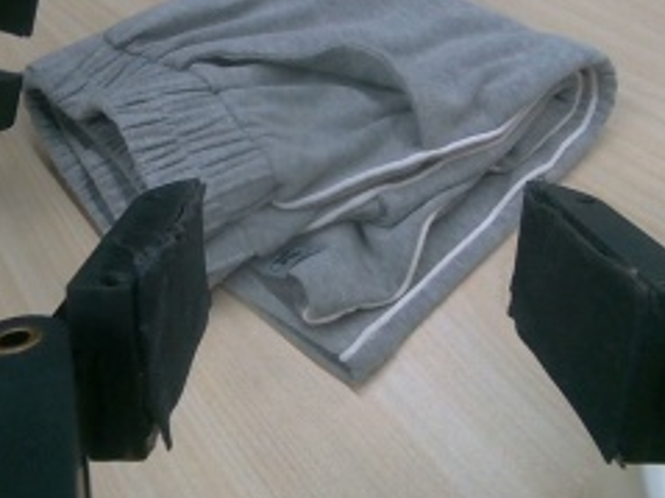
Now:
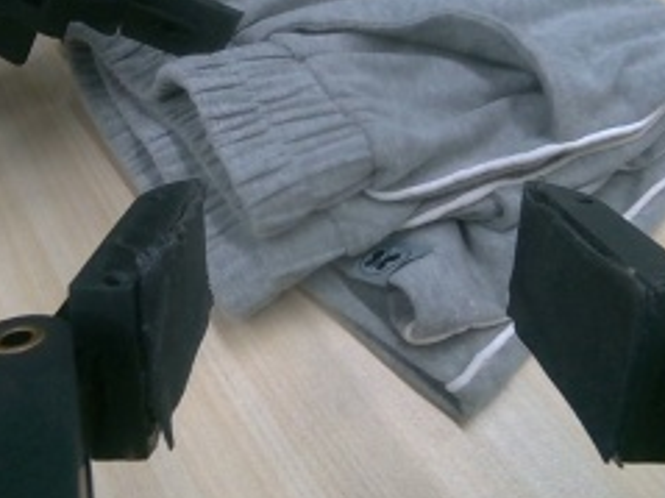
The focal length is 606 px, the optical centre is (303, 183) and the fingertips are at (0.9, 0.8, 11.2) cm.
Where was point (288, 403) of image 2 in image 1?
[213, 382]
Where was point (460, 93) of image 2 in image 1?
[352, 115]
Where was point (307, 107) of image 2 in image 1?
[219, 135]
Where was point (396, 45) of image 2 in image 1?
[301, 75]
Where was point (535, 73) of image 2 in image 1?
[406, 94]
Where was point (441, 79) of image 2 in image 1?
[337, 104]
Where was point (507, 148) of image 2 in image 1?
[388, 158]
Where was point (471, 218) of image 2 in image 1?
[363, 218]
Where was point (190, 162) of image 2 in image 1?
[127, 186]
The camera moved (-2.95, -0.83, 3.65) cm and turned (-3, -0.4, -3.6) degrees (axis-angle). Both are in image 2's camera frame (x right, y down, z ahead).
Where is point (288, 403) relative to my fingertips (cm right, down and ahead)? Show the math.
In image 1: (213, 382)
Lens distortion: small
With the camera's turn undone = (213, 382) rotated by (3, 0.4, 3.6) degrees = (208, 341)
Parallax in x = 208 - 288 = -80 px
Pixels from centre = 208 - 303 = -95 px
Depth = (focal length × move right - pixels from centre × move ahead) / parallax = (606 × (-2.95) - (-95) × 3.65) / (-80) = (-1787.7 - (-346.75)) / (-80) = -1440.95 / (-80) = 18.0 cm
Right of the camera = (x - centre x) × depth / focal length = (288 - 303) × 18.0 / 606 = -0.4 cm
Down from the camera = (y - centre y) × depth / focal length = (403 - 183) × 18.0 / 606 = 6.5 cm
Offset = (right, down, depth) - fingertips = (-0.4, 6.5, 18.0) - (0.9, 0.8, 11.2) = (-1.3, 5.7, 6.8) cm
Would closing now pinch that exact spot? no
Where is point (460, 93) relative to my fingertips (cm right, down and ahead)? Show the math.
In image 1: (352, 115)
Lens distortion: small
With the camera's turn undone = (352, 115) rotated by (3, 0.4, 3.6) degrees = (362, 86)
Parallax in x = 362 - 460 = -98 px
Pixels from centre = 362 - 303 = 59 px
Depth = (focal length × move right - pixels from centre × move ahead) / parallax = (606 × (-2.95) - 59 × 3.65) / (-98) = (-1787.7 - 215.35) / (-98) = -2003.05 / (-98) = 20.4 cm
Right of the camera = (x - centre x) × depth / focal length = (460 - 303) × 20.4 / 606 = 5.3 cm
Down from the camera = (y - centre y) × depth / focal length = (93 - 183) × 20.4 / 606 = -3.0 cm
Offset = (right, down, depth) - fingertips = (5.3, -3.0, 20.4) - (0.9, 0.8, 11.2) = (4.4, -3.8, 9.2) cm
Would closing now pinch that exact spot? no
